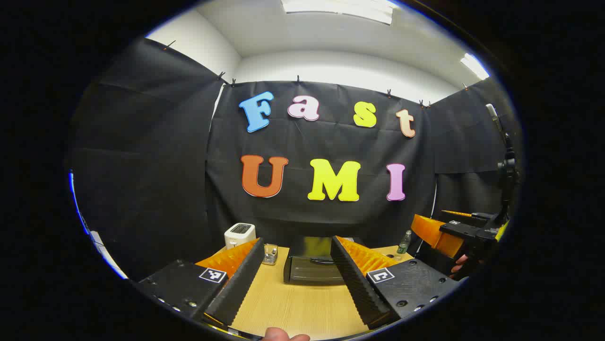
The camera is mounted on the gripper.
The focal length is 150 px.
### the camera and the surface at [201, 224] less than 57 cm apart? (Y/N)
N

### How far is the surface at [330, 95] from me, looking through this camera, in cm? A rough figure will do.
95

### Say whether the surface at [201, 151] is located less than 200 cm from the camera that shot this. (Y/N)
Y

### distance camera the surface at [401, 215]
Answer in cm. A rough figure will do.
87

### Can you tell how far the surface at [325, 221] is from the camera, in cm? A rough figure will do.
89

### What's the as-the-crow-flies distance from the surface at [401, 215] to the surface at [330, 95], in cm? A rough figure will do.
111

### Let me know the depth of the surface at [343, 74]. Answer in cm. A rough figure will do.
97

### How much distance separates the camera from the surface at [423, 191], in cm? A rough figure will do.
85

